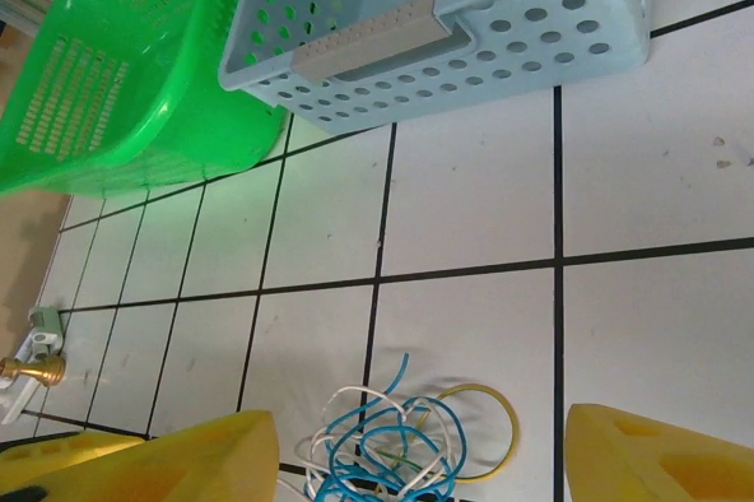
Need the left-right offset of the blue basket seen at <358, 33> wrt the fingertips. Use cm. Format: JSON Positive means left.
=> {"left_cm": 2.2}
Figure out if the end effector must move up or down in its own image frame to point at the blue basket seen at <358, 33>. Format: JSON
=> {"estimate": "up"}
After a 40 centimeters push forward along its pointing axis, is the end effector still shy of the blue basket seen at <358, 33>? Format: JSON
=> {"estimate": false}
